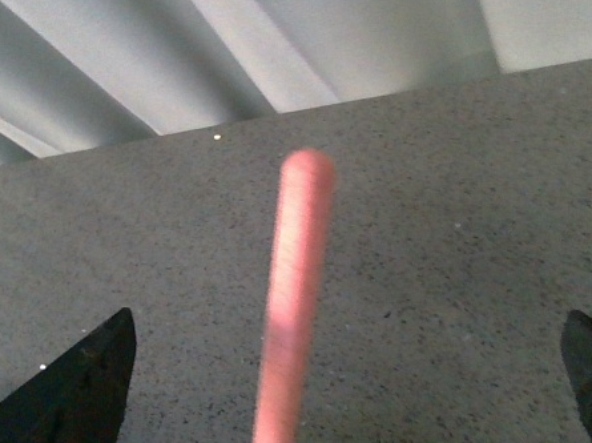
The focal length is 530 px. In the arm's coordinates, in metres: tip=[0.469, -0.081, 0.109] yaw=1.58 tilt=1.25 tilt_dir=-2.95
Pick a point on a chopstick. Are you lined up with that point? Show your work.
Chopstick: pixel (292, 319)
Where the gripper would land, going straight down: (336, 323)
Offset right in the picture ≈ -0.007 m
Offset up in the picture ≈ 0.000 m
Picture right, in the arm's axes = (cos(yaw), sin(yaw)) = (cos(1.58), sin(1.58)) = (-0.009, 1.000)
Picture up, in the arm's axes = (-sin(yaw), cos(yaw)) = (-1.000, -0.009)
Move = offset right × picture right + offset up × picture up = -0.007 × (-0.009, 1.000) + 0.000 × (-1.000, -0.009) = (0.000, -0.007) m
Target = tip + move = (0.469, -0.081) + (0.000, -0.007) = (0.469, -0.088) m
Distance to move = √(0.000² + (-0.007)²) = 0.007 m
Lined up (within 0.02 m)? 0.007 < 0.02, so yes
